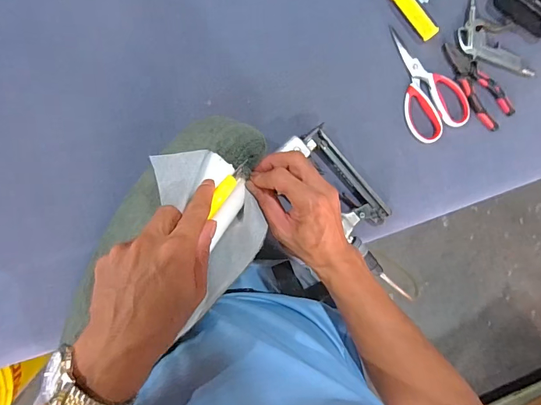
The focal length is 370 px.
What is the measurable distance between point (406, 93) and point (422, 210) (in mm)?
191

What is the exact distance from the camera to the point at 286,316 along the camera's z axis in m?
0.408

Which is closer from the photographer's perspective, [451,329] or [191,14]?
[191,14]

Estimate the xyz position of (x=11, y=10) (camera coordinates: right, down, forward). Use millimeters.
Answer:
(-363, -271, 513)

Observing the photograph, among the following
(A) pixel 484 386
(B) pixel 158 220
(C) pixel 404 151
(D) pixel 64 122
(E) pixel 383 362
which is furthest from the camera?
(A) pixel 484 386

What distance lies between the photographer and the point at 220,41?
21.57 inches

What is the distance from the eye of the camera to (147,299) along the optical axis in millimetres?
266

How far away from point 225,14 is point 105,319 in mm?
462

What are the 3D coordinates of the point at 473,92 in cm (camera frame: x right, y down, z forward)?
(32.4, -17.7, 58.4)

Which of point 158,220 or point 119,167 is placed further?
point 119,167

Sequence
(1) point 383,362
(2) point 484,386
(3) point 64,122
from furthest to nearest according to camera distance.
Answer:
(2) point 484,386 > (3) point 64,122 > (1) point 383,362

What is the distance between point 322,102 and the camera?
573 millimetres

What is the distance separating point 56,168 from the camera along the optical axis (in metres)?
0.539

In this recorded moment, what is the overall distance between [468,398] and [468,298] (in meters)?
1.229

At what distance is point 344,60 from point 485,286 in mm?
1253

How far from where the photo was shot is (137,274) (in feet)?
0.890

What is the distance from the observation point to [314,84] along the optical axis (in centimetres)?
57.1

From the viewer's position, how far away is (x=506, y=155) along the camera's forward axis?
0.622 metres

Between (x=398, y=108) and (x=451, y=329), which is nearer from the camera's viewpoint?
(x=398, y=108)

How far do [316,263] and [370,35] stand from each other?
0.388 m

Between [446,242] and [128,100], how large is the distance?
127.8 centimetres

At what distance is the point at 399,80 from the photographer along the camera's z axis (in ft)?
1.884

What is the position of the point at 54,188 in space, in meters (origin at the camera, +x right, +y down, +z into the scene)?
(-0.314, -0.021, 0.542)
